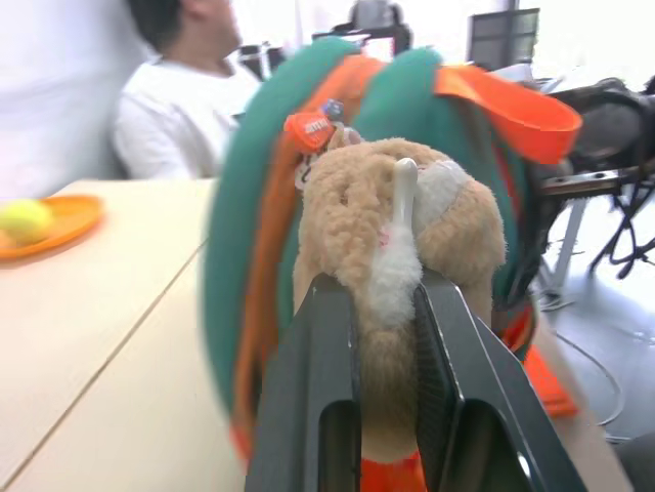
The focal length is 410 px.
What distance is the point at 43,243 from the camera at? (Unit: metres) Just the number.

0.544

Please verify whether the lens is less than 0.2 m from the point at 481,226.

yes

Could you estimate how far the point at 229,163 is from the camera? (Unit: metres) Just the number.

0.152

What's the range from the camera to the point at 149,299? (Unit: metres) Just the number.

0.443

